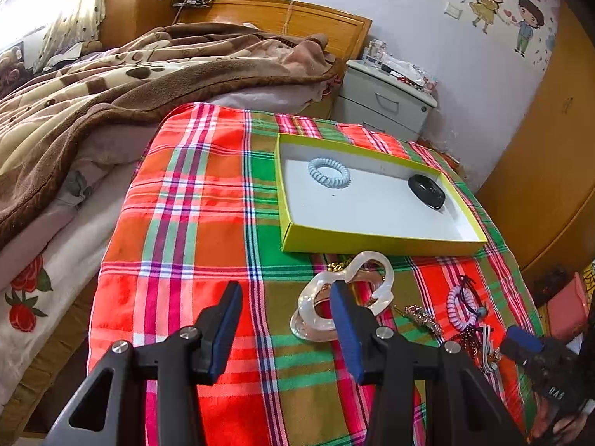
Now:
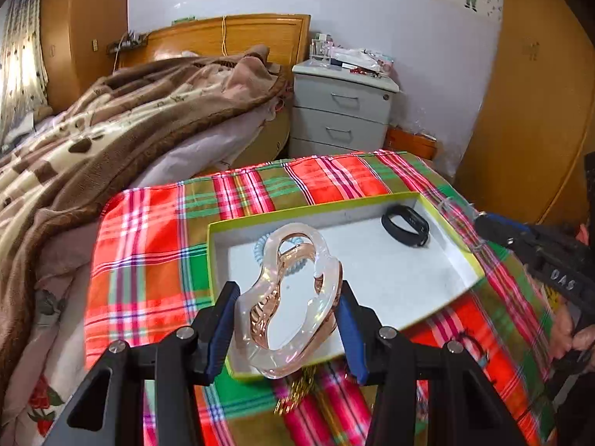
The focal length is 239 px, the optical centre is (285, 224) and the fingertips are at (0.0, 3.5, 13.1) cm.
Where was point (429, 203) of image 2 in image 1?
[448, 181]
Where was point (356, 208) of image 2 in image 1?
[389, 163]
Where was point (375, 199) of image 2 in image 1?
[407, 162]
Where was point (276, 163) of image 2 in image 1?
[329, 121]
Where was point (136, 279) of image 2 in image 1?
[198, 159]
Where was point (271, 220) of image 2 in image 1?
[327, 147]
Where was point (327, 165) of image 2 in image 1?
[370, 134]
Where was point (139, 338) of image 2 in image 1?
[191, 200]
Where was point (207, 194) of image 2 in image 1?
[270, 122]
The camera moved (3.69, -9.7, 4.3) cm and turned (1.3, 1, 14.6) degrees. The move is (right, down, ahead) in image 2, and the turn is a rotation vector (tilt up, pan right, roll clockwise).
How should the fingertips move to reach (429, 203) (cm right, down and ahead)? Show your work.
Same point in image 1: (448, 181)
Lens distortion: too large to triangulate
Estimated depth ≈ 27.9 cm
Right of the camera ≈ 19.4 cm
Down from the camera ≈ -2.9 cm
From the fingertips = (right, down, depth) - fingertips = (19.4, -2.9, 27.9) - (0.0, 3.5, 13.1) = (19.4, -6.4, 14.8) cm
Between the fingers? no
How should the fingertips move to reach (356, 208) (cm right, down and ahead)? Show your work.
Same point in image 1: (389, 163)
Lens distortion: too large to triangulate
Estimated depth ≈ 27.7 cm
Right of the camera ≈ 8.5 cm
Down from the camera ≈ -1.9 cm
From the fingertips = (right, down, depth) - fingertips = (8.5, -1.9, 27.7) - (0.0, 3.5, 13.1) = (8.5, -5.4, 14.6) cm
Between the fingers? no
